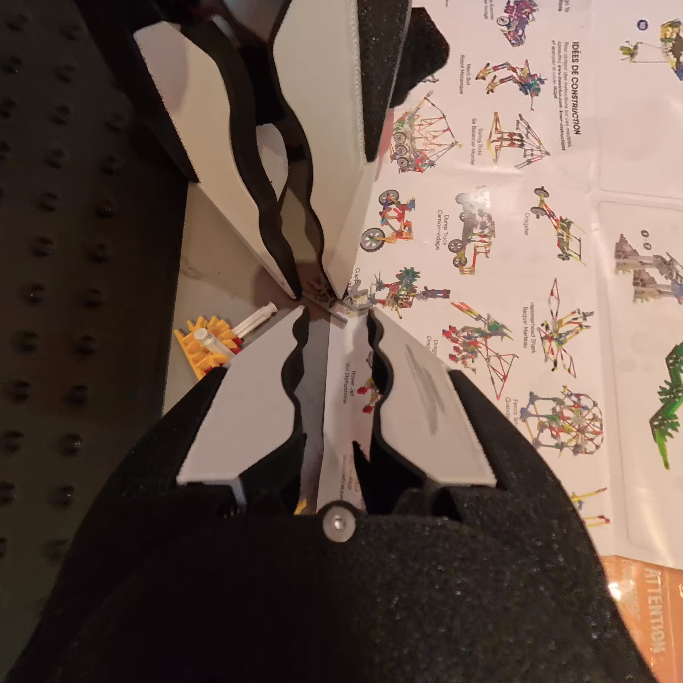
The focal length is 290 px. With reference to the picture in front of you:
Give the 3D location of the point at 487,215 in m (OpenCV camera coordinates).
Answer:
(0.080, -0.069, 0.157)

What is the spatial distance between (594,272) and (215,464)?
199 millimetres

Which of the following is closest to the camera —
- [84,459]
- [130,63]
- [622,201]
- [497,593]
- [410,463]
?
[497,593]

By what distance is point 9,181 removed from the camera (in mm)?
132

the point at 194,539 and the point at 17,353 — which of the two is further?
the point at 17,353

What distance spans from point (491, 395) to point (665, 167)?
6.84 inches

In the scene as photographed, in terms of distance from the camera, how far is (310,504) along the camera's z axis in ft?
0.480

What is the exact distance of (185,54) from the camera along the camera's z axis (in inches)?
3.35

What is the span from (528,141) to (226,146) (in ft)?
0.547

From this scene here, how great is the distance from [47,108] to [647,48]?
0.334m

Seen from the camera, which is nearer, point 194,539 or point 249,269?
point 194,539

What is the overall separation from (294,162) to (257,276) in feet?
0.228

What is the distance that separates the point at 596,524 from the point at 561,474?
2.7cm

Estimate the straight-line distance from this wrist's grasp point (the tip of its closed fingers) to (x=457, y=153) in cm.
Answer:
11.2

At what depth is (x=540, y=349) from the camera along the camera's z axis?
14.8 cm

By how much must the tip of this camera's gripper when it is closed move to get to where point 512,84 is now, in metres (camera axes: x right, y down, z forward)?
(0.099, -0.135, 0.014)

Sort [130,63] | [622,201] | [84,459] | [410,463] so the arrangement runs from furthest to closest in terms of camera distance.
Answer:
[622,201] > [84,459] > [130,63] > [410,463]

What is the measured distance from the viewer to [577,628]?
4.1cm

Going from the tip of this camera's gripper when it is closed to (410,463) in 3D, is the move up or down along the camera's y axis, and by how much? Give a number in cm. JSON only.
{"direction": "down", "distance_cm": 4.3}

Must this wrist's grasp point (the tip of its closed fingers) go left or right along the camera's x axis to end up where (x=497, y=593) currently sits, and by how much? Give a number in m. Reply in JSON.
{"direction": "right", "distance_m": 0.023}

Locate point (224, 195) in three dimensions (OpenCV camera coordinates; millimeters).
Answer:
(-46, -57, 112)

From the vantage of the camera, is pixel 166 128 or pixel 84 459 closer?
pixel 166 128

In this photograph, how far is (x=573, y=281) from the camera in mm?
153

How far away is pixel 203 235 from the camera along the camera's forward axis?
0.514ft

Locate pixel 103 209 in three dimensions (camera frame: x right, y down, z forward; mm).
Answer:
(-112, -62, 135)

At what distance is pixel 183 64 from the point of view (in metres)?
0.087

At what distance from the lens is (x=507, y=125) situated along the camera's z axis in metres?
0.164
